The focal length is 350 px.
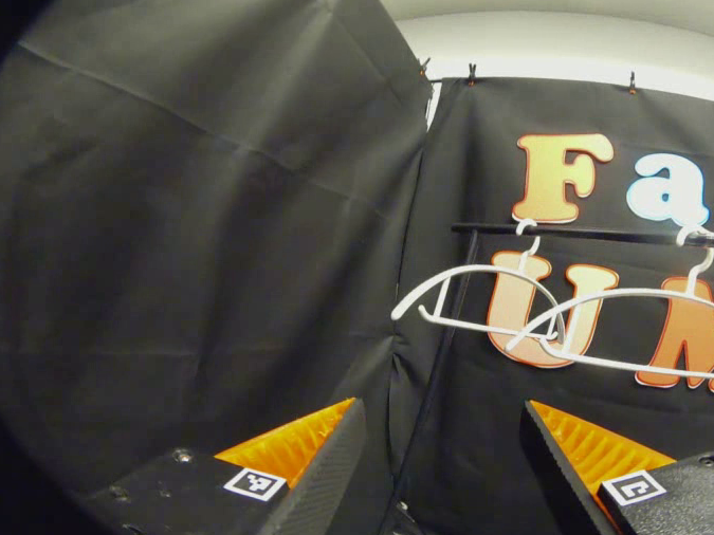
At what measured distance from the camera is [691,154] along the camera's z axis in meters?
0.500

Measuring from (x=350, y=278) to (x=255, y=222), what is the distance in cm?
32.5

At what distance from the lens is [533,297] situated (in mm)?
760

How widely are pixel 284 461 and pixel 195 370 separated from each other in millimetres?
481

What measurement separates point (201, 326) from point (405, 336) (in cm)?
60.6

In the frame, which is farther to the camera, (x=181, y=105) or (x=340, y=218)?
(x=340, y=218)

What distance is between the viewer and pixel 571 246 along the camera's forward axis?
68.8cm

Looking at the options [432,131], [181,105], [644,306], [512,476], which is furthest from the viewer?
[432,131]

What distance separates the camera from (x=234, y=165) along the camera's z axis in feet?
1.714

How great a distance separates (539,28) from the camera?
135.8cm

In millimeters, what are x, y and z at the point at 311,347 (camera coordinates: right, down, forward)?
(-109, 201, 741)

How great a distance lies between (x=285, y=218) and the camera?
0.640 meters

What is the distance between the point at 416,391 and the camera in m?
0.926

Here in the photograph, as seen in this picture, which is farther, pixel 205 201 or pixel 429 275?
pixel 429 275

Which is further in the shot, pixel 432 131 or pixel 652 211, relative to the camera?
pixel 432 131

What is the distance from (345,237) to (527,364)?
1.893 ft

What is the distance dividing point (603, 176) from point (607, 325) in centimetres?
43.9

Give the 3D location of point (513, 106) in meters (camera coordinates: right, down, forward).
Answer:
(0.463, -0.584, 0.867)

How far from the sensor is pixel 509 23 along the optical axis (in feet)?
4.923

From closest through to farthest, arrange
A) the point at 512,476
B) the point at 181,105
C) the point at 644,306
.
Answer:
the point at 181,105
the point at 644,306
the point at 512,476

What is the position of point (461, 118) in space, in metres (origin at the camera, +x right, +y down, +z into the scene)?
(0.323, -0.563, 0.982)

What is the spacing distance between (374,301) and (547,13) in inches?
91.35

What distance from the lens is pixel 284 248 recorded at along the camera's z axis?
652mm
